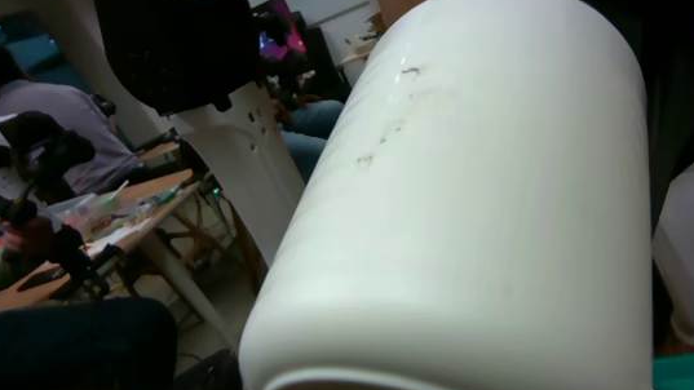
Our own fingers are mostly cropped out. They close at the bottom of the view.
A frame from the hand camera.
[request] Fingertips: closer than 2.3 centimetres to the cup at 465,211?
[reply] No
